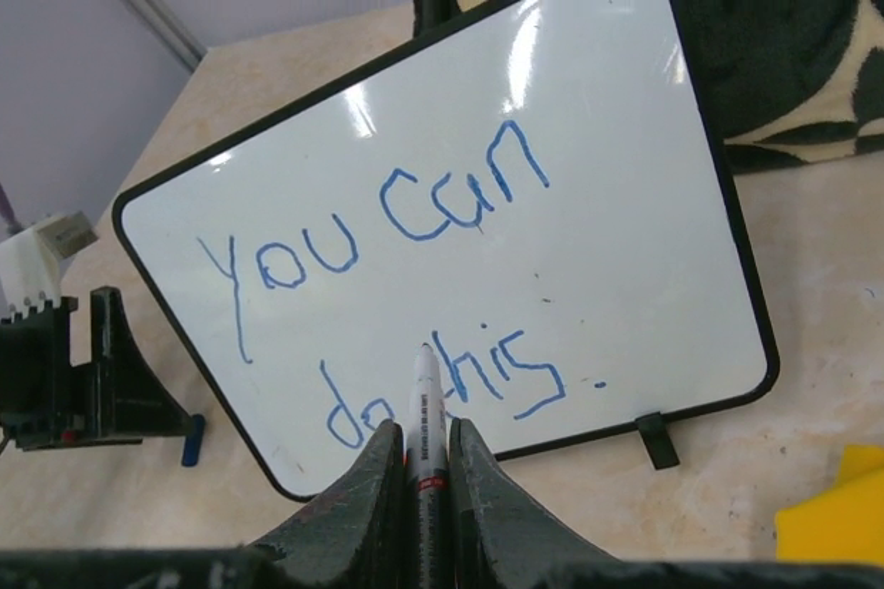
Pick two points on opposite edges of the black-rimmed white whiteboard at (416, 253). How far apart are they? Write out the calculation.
Physical size ≈ 29.7 cm
Endpoints: (170, 315), (725, 176)
Size in the image = sqrt((725 - 170)^2 + (315 - 176)^2) = 572 px
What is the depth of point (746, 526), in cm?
30.0
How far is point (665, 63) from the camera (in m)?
0.243
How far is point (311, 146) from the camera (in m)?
0.291
